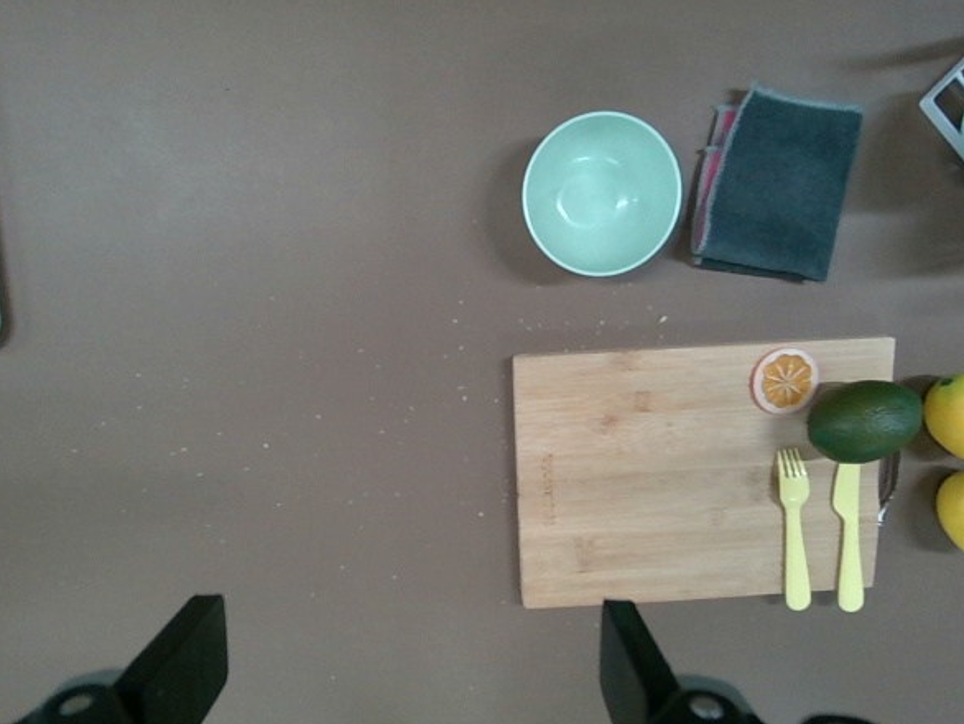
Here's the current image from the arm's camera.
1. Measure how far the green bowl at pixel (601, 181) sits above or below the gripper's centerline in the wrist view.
Up 0.179 metres.
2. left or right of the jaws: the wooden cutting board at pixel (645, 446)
Right.
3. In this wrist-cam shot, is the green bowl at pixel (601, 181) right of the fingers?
Yes.
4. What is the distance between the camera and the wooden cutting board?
0.555 metres.
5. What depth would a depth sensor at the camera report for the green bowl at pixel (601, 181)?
0.509 metres.
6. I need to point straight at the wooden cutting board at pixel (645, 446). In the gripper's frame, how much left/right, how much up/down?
Right 0.175 metres, down 0.041 metres.
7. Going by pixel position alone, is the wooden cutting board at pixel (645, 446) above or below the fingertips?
Above.
